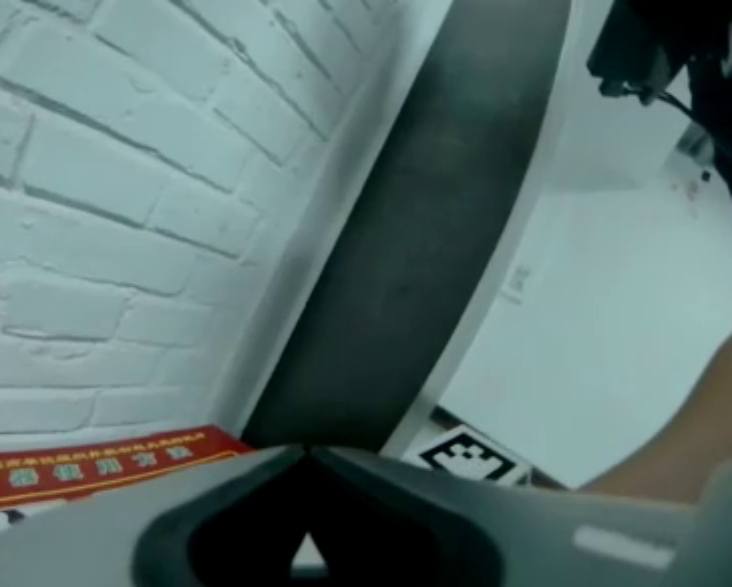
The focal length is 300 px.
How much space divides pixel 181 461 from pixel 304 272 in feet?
0.998

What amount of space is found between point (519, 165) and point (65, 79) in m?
0.464

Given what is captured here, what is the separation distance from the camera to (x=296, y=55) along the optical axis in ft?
0.924

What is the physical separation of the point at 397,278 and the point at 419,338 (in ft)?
0.269

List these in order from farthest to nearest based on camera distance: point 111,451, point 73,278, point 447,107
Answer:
point 447,107 > point 111,451 > point 73,278

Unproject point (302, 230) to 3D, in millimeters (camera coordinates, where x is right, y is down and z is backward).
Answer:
(-84, -87, -403)

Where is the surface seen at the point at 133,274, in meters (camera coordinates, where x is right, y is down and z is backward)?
(-0.220, -0.020, -0.235)

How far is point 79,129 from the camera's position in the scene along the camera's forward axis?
147 millimetres

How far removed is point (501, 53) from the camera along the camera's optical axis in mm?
375

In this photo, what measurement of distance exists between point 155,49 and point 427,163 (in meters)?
0.340

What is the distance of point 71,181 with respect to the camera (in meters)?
0.157

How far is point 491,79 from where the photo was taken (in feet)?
1.244

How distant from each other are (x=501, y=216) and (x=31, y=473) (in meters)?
0.597

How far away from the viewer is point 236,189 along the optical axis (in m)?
0.299

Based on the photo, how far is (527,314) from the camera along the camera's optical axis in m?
2.673

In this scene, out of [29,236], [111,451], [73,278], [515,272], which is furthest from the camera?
[515,272]

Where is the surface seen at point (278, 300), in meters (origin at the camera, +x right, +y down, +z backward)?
(-0.121, 0.010, -0.411)

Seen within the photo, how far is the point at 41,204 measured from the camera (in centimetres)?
14.2

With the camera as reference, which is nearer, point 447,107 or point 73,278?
point 73,278

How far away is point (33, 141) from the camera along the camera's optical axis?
0.120m

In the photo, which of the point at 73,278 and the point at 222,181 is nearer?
the point at 73,278

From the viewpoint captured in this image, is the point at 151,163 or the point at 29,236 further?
the point at 151,163

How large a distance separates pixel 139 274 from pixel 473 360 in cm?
288.7
